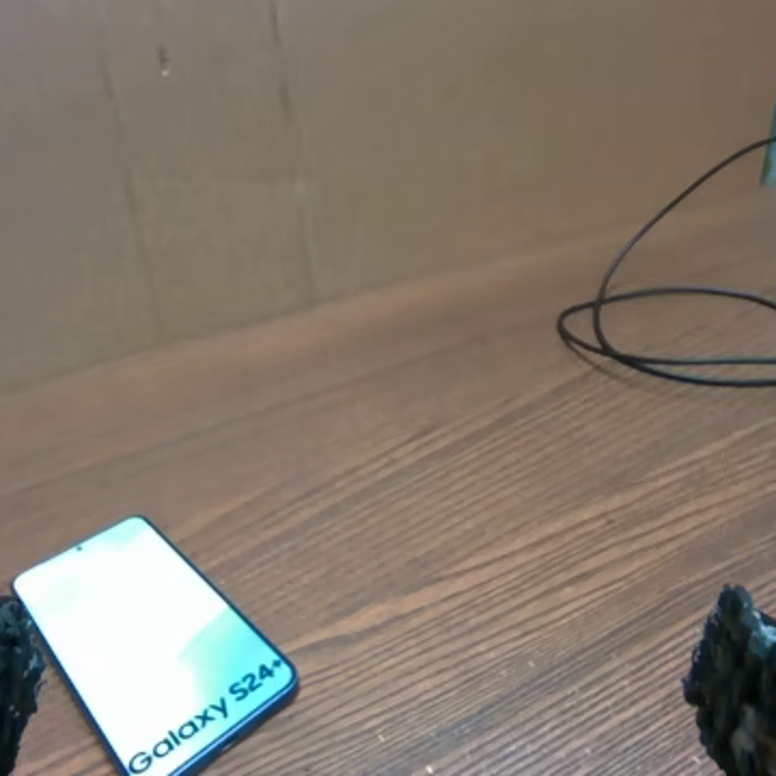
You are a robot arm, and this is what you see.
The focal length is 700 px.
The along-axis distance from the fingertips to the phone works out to 0.137 meters.
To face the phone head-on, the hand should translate 0.083 meters left and 0.160 meters down.
